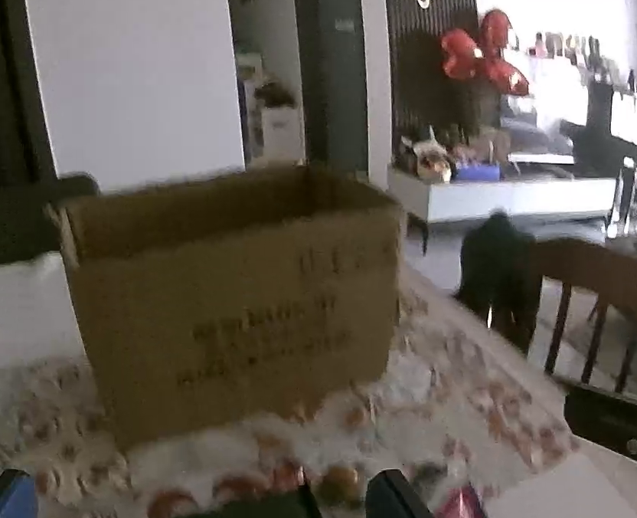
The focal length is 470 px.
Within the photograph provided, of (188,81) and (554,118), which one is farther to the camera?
(554,118)

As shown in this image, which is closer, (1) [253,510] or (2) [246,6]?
(1) [253,510]

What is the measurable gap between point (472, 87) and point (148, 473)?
2792 millimetres

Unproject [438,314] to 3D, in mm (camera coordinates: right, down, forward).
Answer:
(131, 55, 496)

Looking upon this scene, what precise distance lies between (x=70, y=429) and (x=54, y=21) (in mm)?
1272

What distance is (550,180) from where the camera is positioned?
2.77 metres

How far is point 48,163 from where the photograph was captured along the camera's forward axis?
48.61 inches

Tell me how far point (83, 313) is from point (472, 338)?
363 millimetres

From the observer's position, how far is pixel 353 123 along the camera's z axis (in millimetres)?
3128

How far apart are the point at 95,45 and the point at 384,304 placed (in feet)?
4.14

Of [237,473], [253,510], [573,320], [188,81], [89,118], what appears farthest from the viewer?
[573,320]

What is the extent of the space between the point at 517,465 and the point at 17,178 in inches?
61.27

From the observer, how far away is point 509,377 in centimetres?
40.3

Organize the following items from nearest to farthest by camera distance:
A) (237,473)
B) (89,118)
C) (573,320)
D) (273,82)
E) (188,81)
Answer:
(237,473) → (89,118) → (188,81) → (573,320) → (273,82)

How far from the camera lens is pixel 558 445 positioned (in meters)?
0.32

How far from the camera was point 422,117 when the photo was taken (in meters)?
2.66

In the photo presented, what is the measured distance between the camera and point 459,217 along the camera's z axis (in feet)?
8.21

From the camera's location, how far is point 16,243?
0.64 m

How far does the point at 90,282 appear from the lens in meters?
0.24

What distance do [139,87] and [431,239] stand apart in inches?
68.55

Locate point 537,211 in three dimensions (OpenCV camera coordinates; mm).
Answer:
(1413, -350, 2793)

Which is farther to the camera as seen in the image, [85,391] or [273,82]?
[273,82]

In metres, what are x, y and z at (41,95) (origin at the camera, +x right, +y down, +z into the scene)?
(-0.764, -0.522, 1.156)
